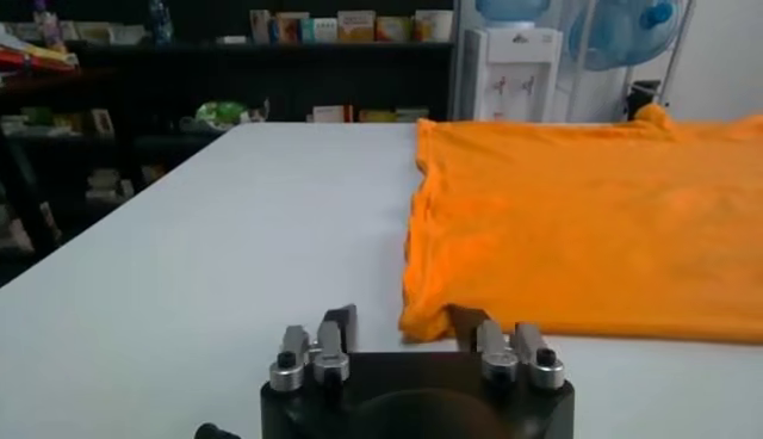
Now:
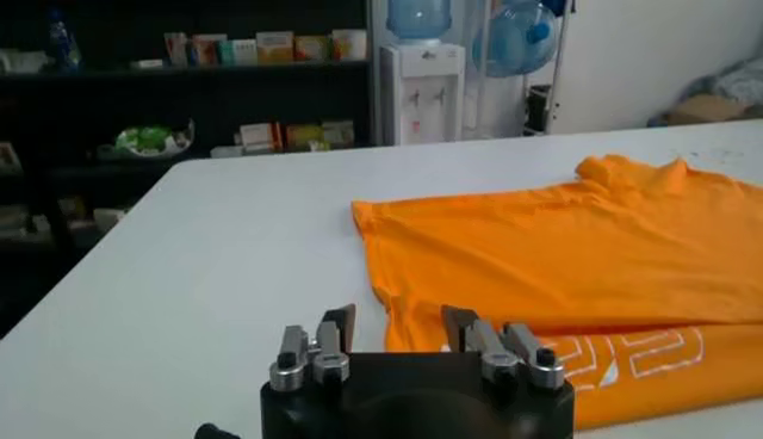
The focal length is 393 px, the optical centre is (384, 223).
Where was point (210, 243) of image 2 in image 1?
[253, 209]
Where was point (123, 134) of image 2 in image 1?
[203, 107]
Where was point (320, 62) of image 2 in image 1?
[400, 43]
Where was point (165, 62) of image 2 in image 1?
[248, 39]
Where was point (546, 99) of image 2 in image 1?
[653, 96]
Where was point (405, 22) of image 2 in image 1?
[497, 2]
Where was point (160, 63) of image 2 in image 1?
[243, 40]
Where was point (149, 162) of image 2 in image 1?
hidden
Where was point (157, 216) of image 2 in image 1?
[204, 175]
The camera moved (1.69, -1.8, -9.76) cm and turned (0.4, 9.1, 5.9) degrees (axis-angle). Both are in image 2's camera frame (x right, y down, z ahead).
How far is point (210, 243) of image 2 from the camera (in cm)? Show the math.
In image 1: (253, 209)
Lens distortion: small
Corrected for the turn = (253, 209) rotated by (-0.4, -9.1, -5.9) degrees = (179, 229)
Shift in x = 179 - 210 = -31 px
Pixels from centre = 179 - 384 = -205 px
Depth = (focal length * move right - pixels from centre * move ahead) / shift = (393 * 1.69 - (-205) * (-9.76)) / (-31) = (664.17 - 2000.8) / (-31) = -1336.63 / (-31) = 43.1 cm
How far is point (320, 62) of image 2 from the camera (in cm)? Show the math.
In image 1: (400, 43)
Lens distortion: small
Corrected for the turn = (400, 43) rotated by (-0.4, -9.1, -5.9) degrees = (319, 47)
Shift in y = 47 - 62 = -15 px
Pixels from centre = 47 - 223 = -176 px
Depth = (focal length * move down - pixels from centre * move ahead) / shift = (393 * (-1.8) - (-176) * (-9.76)) / (-15) = (-707.4 - 1717.76) / (-15) = -2425.16 / (-15) = 161.7 cm
